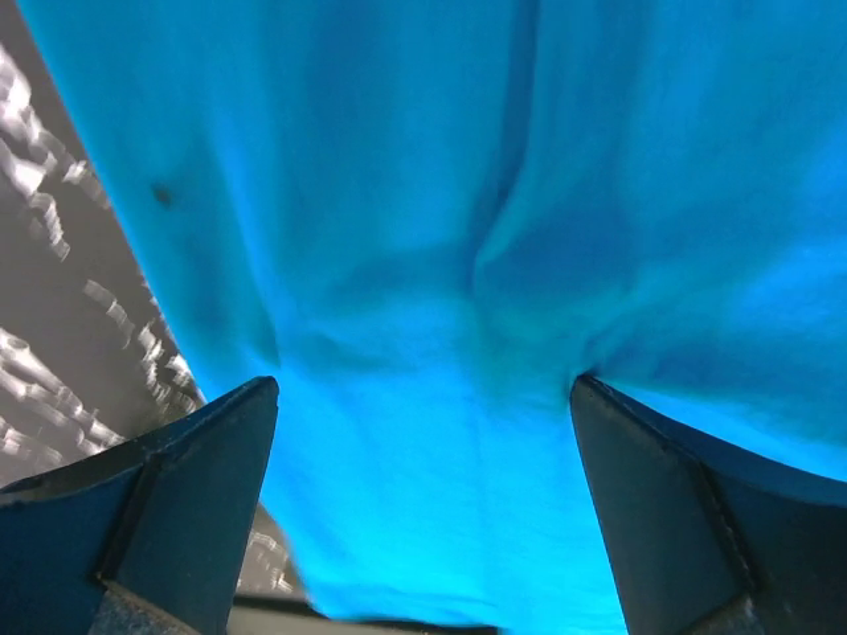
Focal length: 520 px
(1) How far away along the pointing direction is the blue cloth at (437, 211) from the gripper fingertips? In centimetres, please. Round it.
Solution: Roughly 1 centimetre ahead of the tips.
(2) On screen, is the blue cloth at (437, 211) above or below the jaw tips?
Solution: In the image, the blue cloth at (437, 211) is above the jaw tips.
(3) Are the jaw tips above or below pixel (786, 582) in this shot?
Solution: In the shot, the jaw tips are above pixel (786, 582).
